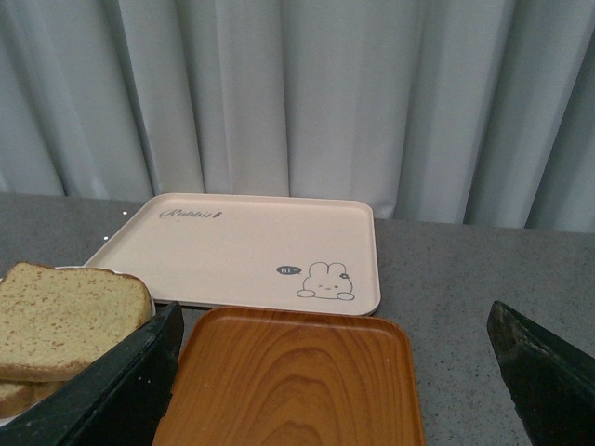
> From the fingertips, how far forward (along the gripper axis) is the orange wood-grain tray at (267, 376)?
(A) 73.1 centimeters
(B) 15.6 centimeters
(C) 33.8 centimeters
B
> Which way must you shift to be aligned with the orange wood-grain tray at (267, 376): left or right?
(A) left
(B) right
A
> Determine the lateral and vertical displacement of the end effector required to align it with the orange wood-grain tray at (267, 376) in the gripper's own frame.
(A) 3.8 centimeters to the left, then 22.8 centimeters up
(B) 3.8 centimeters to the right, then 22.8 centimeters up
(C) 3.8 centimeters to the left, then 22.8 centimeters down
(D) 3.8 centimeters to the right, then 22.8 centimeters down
C
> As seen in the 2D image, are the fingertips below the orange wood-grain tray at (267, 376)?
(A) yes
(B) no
B
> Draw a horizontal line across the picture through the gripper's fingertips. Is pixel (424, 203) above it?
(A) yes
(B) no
A
